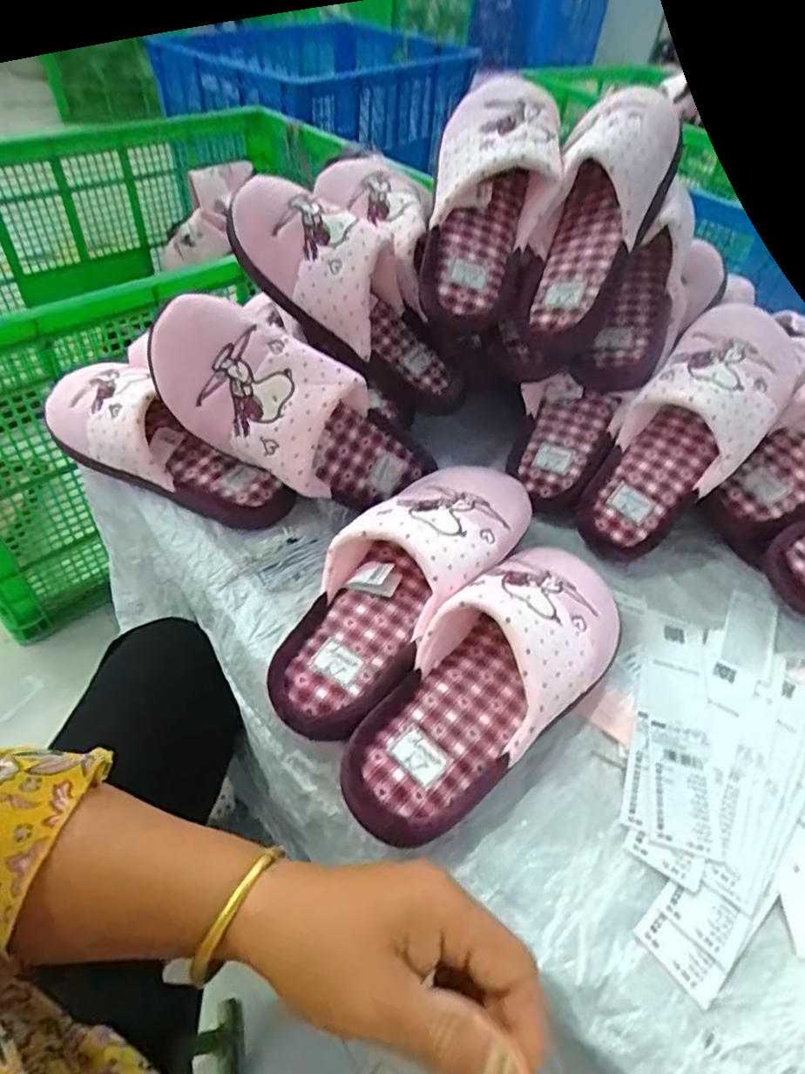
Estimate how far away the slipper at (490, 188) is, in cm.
52.8
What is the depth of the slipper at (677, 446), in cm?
52.5
